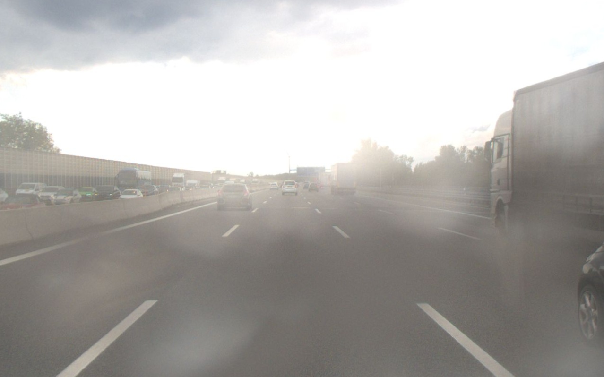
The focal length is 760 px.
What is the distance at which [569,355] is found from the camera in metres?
6.95

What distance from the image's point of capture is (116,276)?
1305 cm

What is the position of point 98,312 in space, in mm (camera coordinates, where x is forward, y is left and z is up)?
(9257, 2465, -1433)

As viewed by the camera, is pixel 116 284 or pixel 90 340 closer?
pixel 90 340

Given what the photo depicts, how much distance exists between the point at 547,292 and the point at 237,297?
4.49 meters

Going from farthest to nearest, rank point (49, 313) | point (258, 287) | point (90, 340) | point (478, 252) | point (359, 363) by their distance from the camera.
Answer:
point (478, 252) > point (258, 287) > point (49, 313) > point (90, 340) > point (359, 363)

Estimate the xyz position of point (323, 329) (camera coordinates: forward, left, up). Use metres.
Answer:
(8.09, -0.23, -1.42)

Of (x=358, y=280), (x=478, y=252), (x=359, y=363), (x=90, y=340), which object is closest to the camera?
(x=359, y=363)

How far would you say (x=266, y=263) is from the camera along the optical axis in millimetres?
14988

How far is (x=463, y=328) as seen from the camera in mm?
8341

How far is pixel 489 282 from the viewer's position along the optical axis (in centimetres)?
1219

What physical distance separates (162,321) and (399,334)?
2.72m

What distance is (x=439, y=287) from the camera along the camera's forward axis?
11.7 m

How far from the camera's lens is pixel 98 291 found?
36.0 feet

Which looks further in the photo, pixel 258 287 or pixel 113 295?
pixel 258 287

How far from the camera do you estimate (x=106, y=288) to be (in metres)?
11.4

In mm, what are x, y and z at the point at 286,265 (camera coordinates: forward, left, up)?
(14582, 306, -1403)

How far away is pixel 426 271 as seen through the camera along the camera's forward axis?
1367cm

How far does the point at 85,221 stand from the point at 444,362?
20389 mm

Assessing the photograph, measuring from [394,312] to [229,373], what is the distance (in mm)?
3603

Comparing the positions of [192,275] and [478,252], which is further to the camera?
[478,252]

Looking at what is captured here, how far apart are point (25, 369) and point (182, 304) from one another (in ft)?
11.5

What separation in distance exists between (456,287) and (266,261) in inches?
188
